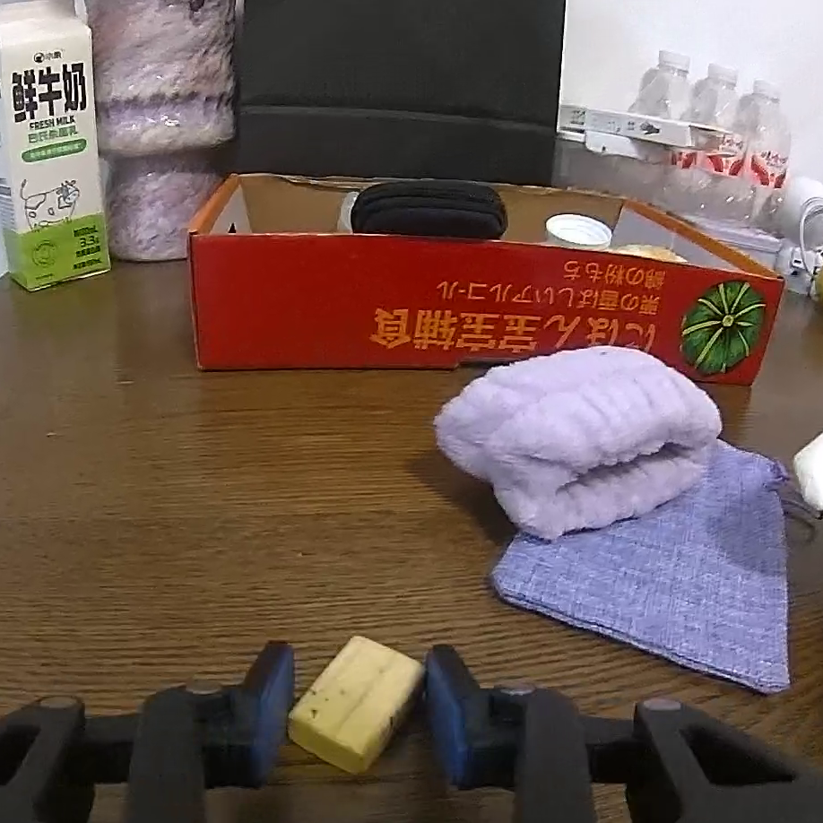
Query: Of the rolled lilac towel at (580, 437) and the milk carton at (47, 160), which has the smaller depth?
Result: The rolled lilac towel
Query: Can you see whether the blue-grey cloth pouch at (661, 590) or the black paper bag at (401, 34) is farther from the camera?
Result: The black paper bag
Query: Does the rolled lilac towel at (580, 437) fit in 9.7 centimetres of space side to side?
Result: Yes
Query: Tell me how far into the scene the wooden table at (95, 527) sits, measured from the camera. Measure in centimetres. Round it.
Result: Around 22 centimetres
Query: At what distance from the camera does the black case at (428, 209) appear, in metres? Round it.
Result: Around 0.28 metres
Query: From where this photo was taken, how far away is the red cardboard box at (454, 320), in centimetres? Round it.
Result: Around 32 centimetres
